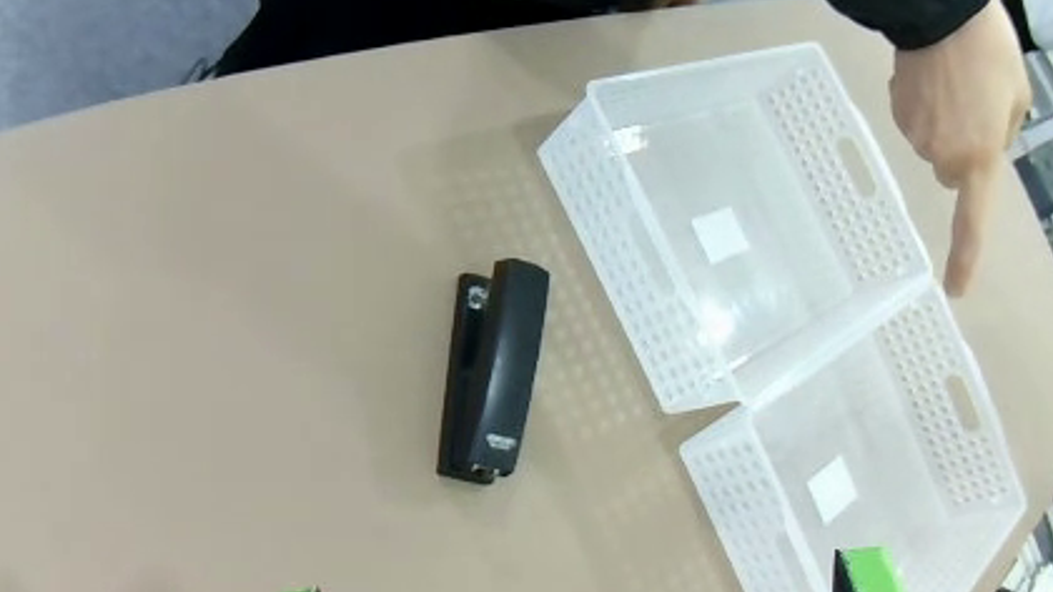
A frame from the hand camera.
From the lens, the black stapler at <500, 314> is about 47 centimetres away.
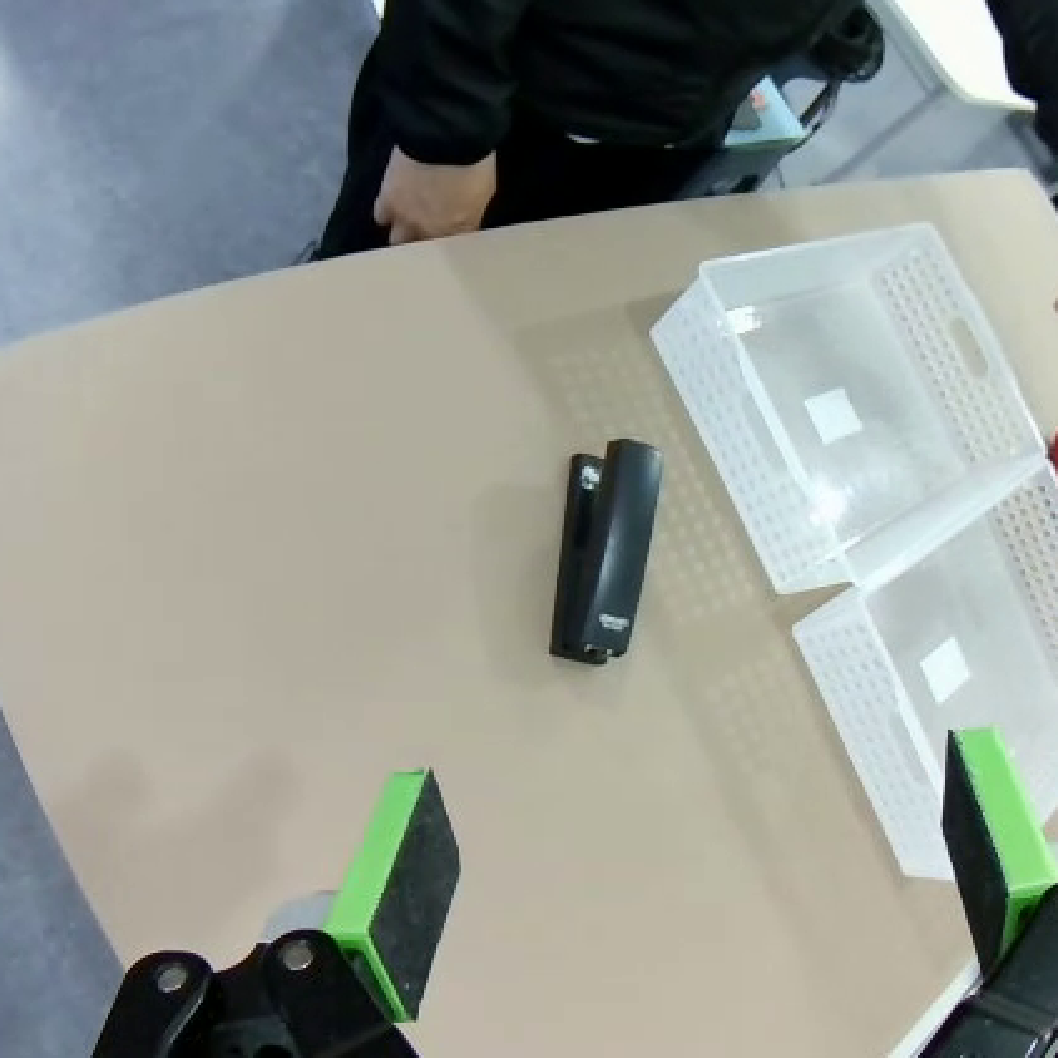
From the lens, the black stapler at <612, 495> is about 47 centimetres away.
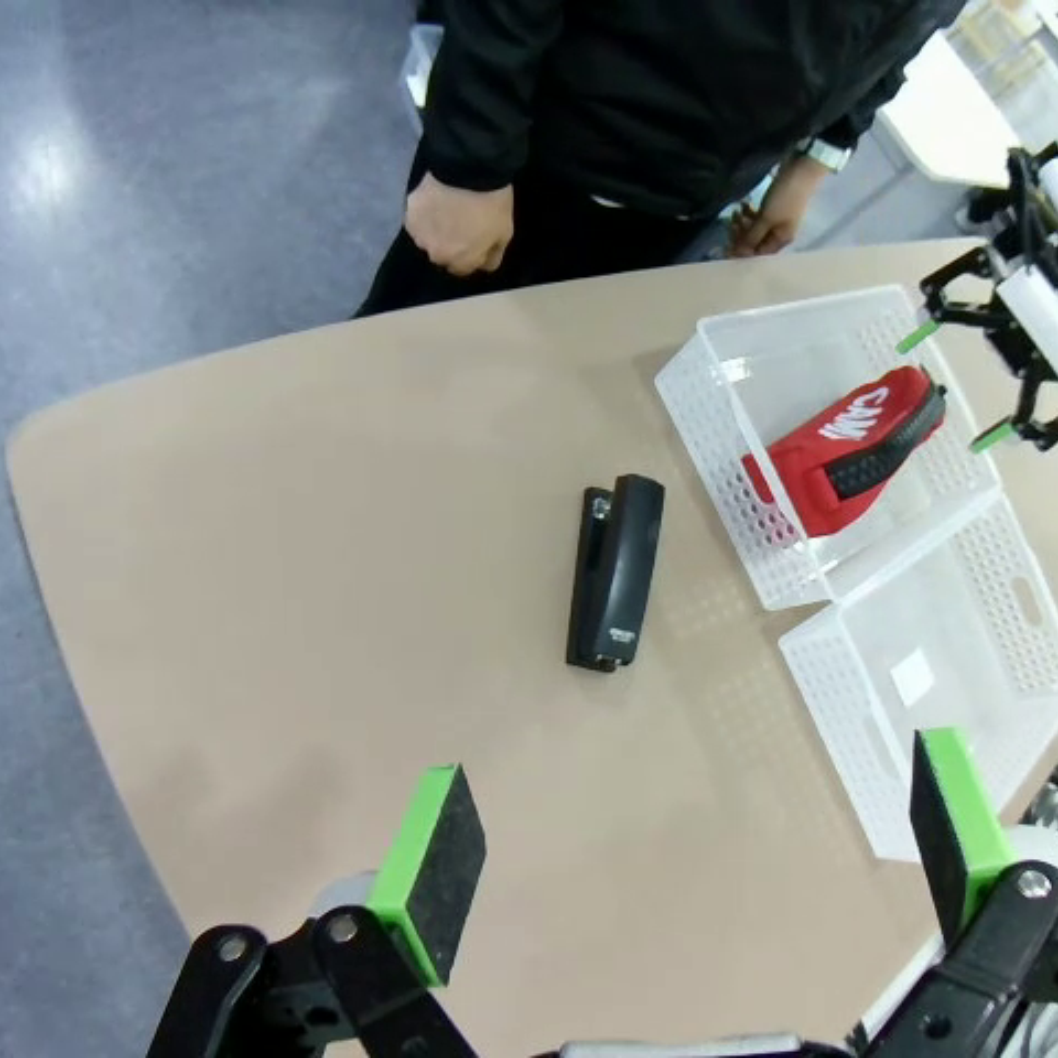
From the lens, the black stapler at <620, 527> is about 47 centimetres away.
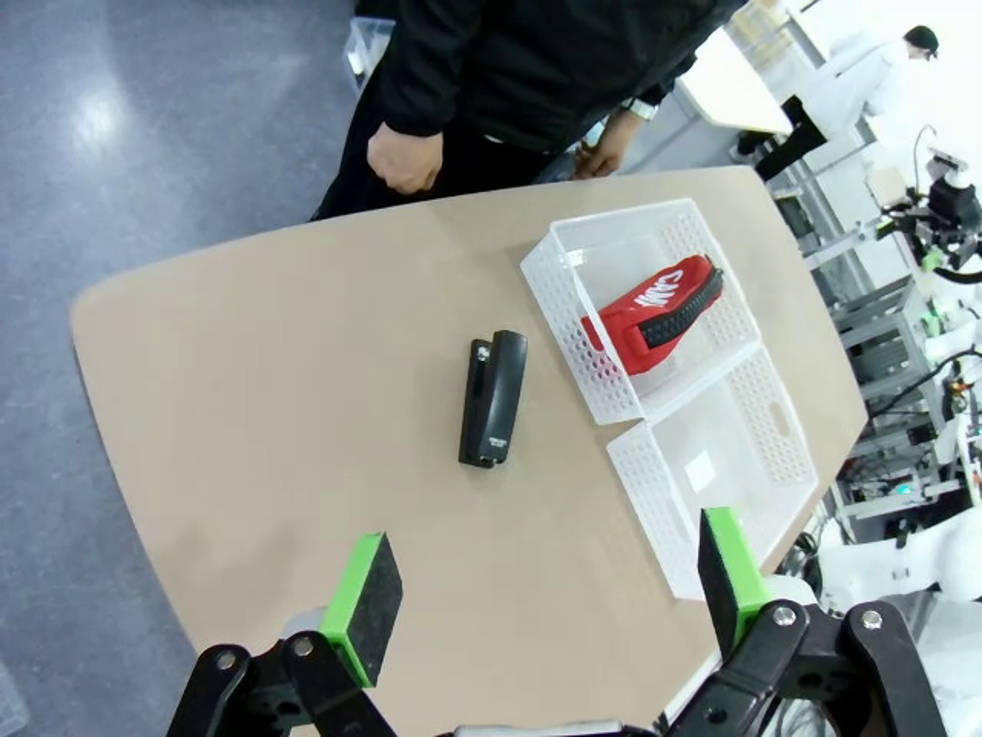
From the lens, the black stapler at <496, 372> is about 47 centimetres away.
